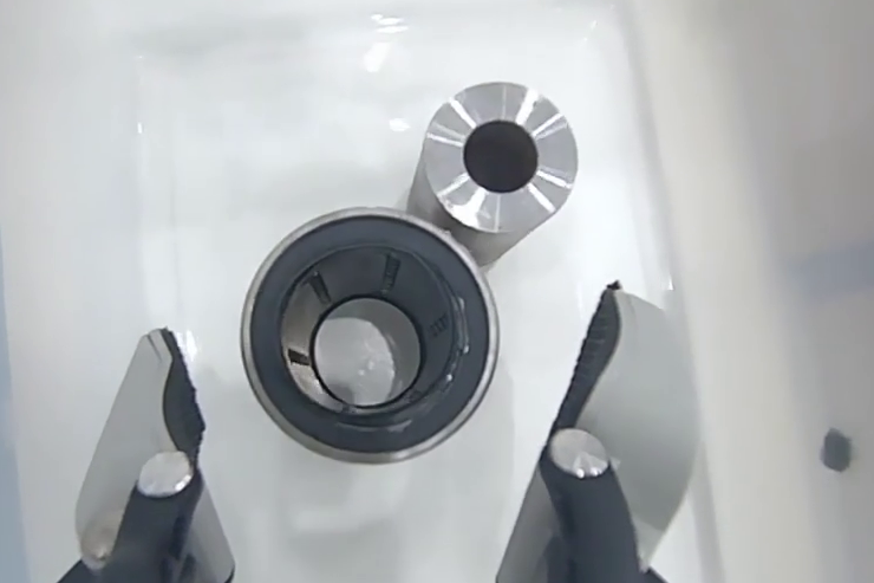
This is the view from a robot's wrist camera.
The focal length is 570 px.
To grasp the bearing, the gripper must open about 5.0 cm.
The camera is separated from the metal sleeve by 13.5 cm.
The bin @ (780, 138) lies at a distance from the bearing @ (279, 362) of about 13.6 cm.
